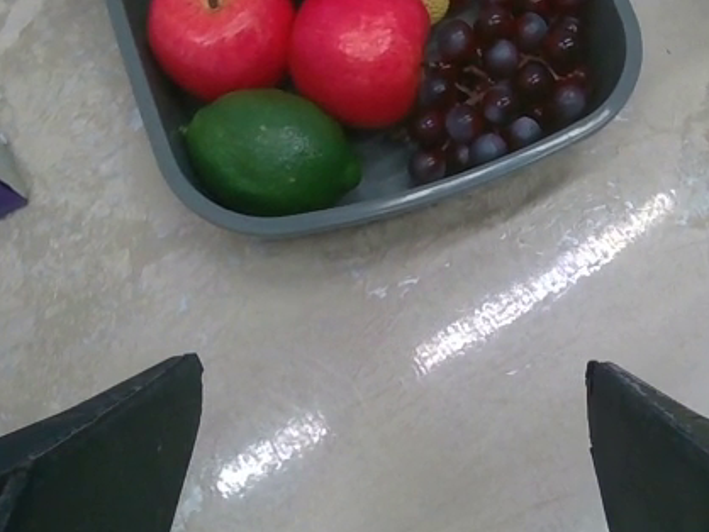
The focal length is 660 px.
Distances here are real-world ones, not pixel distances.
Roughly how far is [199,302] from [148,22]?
14.7cm

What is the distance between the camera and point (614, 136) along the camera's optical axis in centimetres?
37.9

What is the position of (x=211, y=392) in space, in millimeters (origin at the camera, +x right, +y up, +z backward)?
(-75, -67, -362)

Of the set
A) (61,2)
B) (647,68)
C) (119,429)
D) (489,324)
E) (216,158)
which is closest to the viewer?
(119,429)

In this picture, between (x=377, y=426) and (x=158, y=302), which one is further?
(x=158, y=302)

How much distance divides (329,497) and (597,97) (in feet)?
0.826

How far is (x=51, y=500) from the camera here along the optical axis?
94 mm

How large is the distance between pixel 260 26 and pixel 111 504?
28.1 cm

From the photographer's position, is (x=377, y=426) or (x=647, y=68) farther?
(x=647, y=68)

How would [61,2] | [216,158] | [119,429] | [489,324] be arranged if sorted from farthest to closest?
[61,2]
[489,324]
[216,158]
[119,429]

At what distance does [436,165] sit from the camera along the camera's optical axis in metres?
0.355

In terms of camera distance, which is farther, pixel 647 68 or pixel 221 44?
pixel 647 68

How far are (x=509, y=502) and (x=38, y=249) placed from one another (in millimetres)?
294

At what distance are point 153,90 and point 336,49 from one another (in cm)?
9.4

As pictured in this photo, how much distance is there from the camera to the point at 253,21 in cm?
34.2

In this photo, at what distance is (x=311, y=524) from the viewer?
0.339m

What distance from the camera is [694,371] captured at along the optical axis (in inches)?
13.39

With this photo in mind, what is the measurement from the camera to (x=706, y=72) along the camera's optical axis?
38.5 centimetres

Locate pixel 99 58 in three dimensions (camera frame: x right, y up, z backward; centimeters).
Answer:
(-15.4, 12.7, -42.1)

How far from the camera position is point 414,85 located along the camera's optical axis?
0.340 meters

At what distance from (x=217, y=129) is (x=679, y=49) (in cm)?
28.2

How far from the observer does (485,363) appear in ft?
1.155

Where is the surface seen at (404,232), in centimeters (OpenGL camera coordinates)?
(2.9, 1.9, -37.5)
